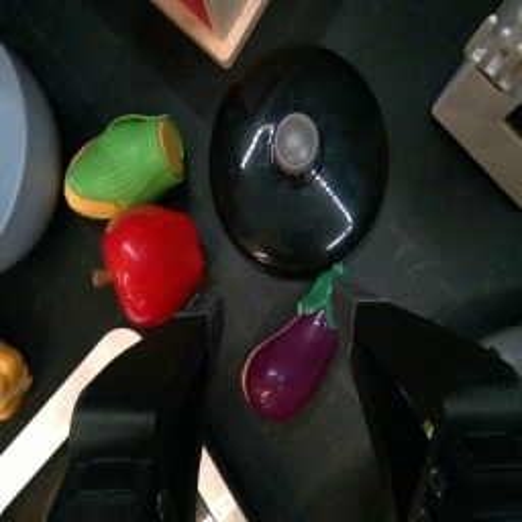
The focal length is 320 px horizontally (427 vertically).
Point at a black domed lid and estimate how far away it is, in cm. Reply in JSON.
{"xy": [300, 149], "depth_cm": 18.4}
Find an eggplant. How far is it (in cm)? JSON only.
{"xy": [282, 374], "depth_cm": 17.8}
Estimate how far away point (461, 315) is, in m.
0.190
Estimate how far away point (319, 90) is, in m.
0.203
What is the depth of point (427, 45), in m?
0.206
